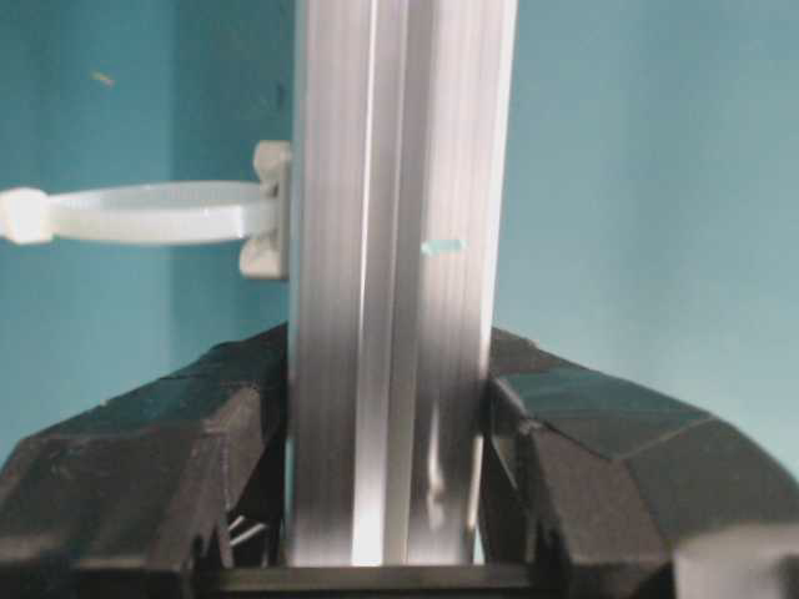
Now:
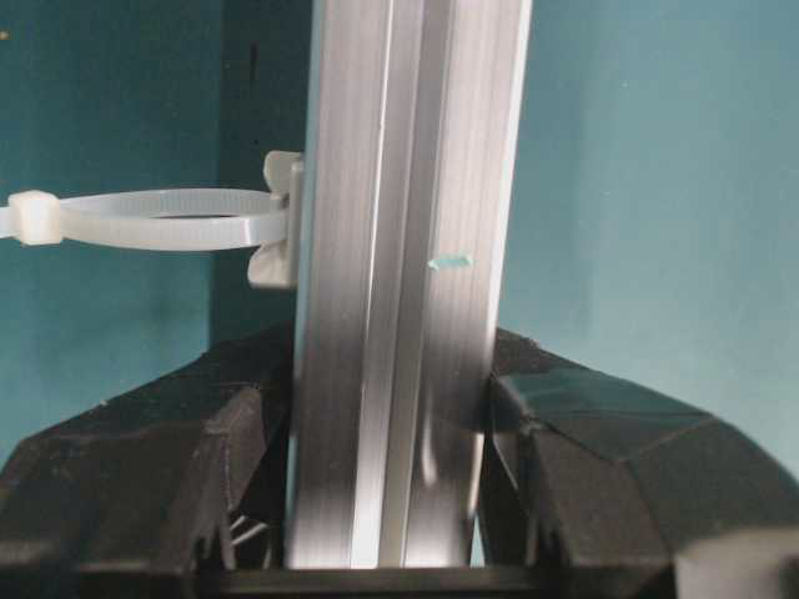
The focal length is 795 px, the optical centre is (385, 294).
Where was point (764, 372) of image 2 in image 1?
[643, 314]
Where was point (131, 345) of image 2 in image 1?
[198, 300]
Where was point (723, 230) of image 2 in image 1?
[608, 214]
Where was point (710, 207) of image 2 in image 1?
[598, 198]
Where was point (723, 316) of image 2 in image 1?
[611, 275]
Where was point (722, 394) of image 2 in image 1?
[614, 331]
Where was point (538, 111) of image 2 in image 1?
hidden
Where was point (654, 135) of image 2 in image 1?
[556, 149]
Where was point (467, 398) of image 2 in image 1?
moved
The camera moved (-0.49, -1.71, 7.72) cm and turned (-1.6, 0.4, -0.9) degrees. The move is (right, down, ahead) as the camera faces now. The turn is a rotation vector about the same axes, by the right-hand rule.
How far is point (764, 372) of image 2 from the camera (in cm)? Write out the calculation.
In image 1: (643, 314)
Lens distortion: small
With the camera's turn undone = (643, 314) rotated by (1.6, -0.4, 0.9) degrees = (637, 296)
Shift in x = 637 - 764 = -127 px
Pixels from centre = 637 - 385 = 252 px
Depth = (focal length × move right - pixels from centre × move ahead) / shift = (795 × (-0.49) - 252 × 7.72) / (-127) = (-389.55 - 1945.44) / (-127) = -2334.99 / (-127) = 18.4 cm
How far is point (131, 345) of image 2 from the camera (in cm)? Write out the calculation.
In image 1: (198, 300)
Lens distortion: small
With the camera's turn undone = (198, 300) rotated by (1.6, -0.4, 0.9) degrees = (192, 275)
Shift in y = 275 - 345 = -70 px
Pixels from centre = 275 - 294 = -19 px
Depth = (focal length × move down - pixels from centre × move ahead) / shift = (795 × (-1.71) - (-19) × 7.72) / (-70) = (-1359.45 - (-146.68)) / (-70) = -1212.77 / (-70) = 17.3 cm
